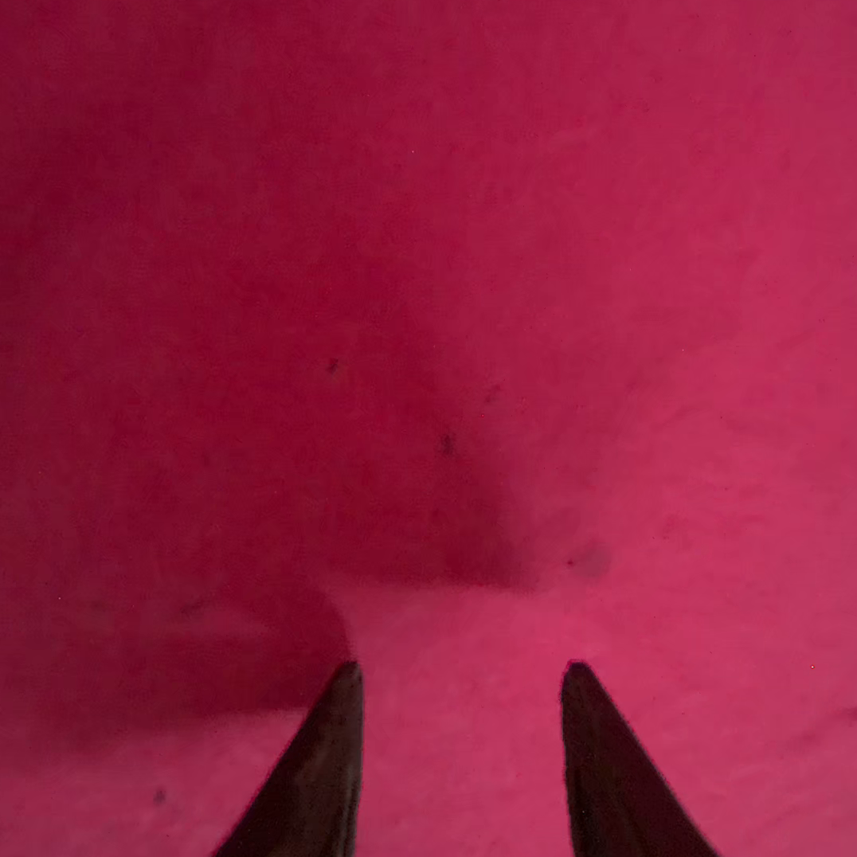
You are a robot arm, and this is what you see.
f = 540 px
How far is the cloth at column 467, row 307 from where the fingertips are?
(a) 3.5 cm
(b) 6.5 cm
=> (b)
